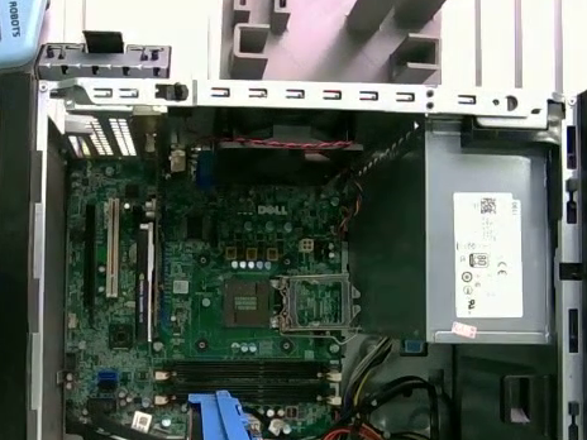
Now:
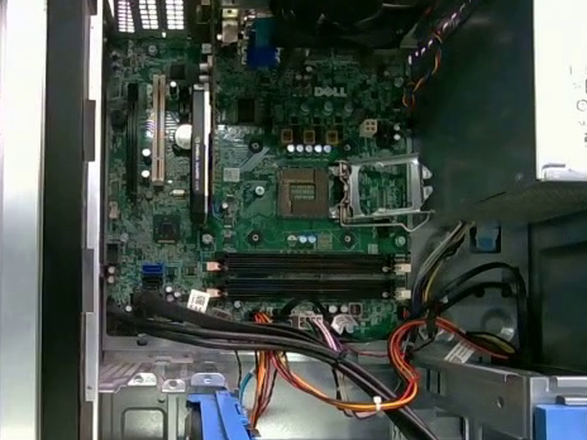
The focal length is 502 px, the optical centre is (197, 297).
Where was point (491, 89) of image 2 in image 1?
[399, 242]
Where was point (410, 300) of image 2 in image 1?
[341, 405]
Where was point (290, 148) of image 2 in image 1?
[234, 264]
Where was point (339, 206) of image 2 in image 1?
[279, 317]
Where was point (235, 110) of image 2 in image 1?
[185, 227]
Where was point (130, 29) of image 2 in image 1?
[88, 155]
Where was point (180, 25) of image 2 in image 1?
[132, 152]
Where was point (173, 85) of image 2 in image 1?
[127, 206]
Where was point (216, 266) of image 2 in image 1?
[164, 375]
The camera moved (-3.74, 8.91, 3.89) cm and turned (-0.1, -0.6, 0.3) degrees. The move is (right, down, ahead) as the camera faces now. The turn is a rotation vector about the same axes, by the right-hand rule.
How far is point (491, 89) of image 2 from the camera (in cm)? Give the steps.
In image 1: (399, 242)
Lens distortion: small
Corrected for the turn = (399, 242) rotated by (0.1, 0.6, -0.3) degrees = (405, 240)
Disparity in y = 240 - 89 = 151 px
Pixels from centre = 240 - 297 = -57 px
Depth = (focal length * move down - pixels from centre * move ahead) / disparity = (502 * 8.91 - (-57) * 3.89) / 151 = (4472.82 - (-221.73)) / 151 = 4694.55 / 151 = 31.1 cm
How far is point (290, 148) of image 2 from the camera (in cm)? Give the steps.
In image 1: (234, 264)
Lens distortion: small
Corrected for the turn = (234, 264) rotated by (0.1, 0.6, -0.3) degrees = (239, 263)
Disparity in y = 263 - 148 = 115 px
Pixels from centre = 263 - 297 = -34 px
Depth = (focal length * move down - pixels from centre * move ahead) / disparity = (502 * 8.91 - (-34) * 3.89) / 115 = (4472.82 - (-132.26)) / 115 = 4605.08 / 115 = 40.0 cm
